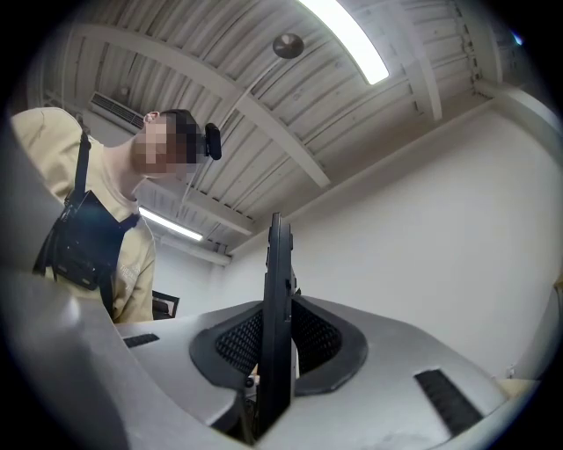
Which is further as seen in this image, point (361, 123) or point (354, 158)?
point (354, 158)

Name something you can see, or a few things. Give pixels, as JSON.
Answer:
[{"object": "keyboard", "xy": [277, 317]}]

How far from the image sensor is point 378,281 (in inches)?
36.08

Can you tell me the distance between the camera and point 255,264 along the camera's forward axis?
86.04 inches

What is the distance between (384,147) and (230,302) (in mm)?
3407

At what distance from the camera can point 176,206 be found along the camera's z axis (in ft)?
7.69

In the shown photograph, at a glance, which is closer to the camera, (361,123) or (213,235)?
(361,123)

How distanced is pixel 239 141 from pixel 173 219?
2525mm

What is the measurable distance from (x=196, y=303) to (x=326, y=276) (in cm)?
320.2

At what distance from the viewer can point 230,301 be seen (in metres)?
2.25

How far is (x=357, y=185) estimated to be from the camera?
1.43 meters

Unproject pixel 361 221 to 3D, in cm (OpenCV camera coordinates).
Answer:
(80.5, -7.3, 124.3)

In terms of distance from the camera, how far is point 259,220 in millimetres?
2606

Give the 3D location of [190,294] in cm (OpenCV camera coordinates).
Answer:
(-221.5, 159.4, 266.1)

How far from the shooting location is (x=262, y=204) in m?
2.35

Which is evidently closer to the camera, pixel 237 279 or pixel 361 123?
pixel 361 123

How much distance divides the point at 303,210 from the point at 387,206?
1055mm

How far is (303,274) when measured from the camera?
1.46m
